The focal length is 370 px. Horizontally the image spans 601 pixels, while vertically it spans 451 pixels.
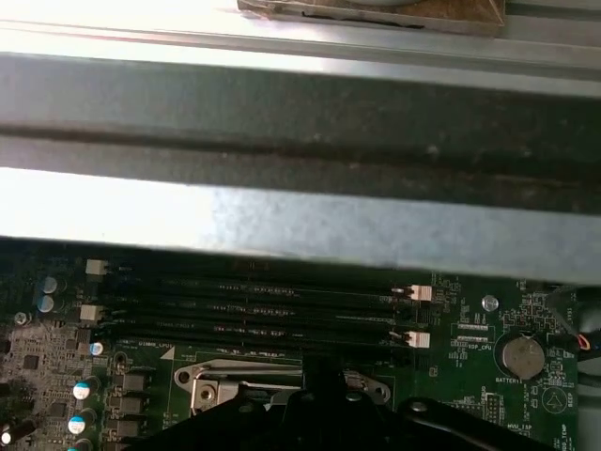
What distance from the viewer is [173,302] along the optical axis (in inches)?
7.12

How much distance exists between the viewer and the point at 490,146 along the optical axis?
0.119ft

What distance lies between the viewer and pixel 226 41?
0.739 ft

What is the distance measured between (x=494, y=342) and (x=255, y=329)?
117mm

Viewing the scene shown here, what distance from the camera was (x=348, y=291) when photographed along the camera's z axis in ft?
0.593

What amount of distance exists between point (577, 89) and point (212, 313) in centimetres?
25.1

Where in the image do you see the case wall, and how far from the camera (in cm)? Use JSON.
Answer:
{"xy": [301, 141], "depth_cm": 3.6}

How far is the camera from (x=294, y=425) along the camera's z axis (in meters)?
0.093

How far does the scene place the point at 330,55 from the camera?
224 millimetres

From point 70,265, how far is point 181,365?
74mm

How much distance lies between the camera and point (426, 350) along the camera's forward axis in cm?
18.0

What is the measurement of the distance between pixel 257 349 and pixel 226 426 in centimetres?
8.4

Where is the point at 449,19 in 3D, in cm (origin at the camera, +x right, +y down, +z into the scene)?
(9.0, -12.5, 21.9)

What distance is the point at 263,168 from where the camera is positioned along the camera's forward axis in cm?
3.7

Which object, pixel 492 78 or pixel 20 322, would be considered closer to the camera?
pixel 20 322

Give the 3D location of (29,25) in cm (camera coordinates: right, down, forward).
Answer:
(-16.4, -12.4, 22.5)

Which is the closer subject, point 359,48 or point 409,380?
point 409,380

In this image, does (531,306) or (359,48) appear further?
(359,48)
